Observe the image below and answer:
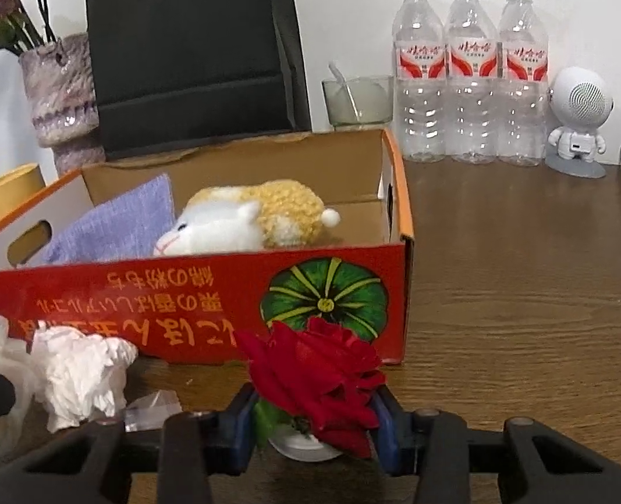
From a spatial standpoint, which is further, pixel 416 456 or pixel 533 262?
pixel 533 262

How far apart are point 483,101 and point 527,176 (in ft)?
0.333

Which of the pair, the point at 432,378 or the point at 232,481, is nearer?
the point at 232,481

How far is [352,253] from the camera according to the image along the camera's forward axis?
0.589 feet

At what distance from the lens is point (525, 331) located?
0.222 meters

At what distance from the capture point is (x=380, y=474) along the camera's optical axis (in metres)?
0.156

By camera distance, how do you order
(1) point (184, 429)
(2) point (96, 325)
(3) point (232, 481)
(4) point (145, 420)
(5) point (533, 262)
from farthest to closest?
1. (5) point (533, 262)
2. (2) point (96, 325)
3. (4) point (145, 420)
4. (3) point (232, 481)
5. (1) point (184, 429)

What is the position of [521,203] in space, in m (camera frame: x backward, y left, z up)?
(-0.381, -0.202, 0.050)

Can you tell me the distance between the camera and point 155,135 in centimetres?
49.5

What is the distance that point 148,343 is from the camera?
0.729 feet

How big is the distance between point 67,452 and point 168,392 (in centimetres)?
13.6

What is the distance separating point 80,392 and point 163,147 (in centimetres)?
37.9

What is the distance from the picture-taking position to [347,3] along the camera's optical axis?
1.586 ft

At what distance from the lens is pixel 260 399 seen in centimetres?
11.9

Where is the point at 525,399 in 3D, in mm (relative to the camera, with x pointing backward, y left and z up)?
(-179, -103, -68)

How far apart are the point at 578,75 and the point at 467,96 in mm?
144

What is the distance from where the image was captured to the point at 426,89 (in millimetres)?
467

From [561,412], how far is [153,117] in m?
0.502

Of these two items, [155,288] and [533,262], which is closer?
[155,288]

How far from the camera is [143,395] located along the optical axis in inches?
8.24

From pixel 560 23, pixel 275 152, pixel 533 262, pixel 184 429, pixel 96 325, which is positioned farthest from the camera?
pixel 560 23

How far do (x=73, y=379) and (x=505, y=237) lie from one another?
316mm

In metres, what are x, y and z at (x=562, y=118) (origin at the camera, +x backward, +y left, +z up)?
(-0.447, -0.304, 0.169)
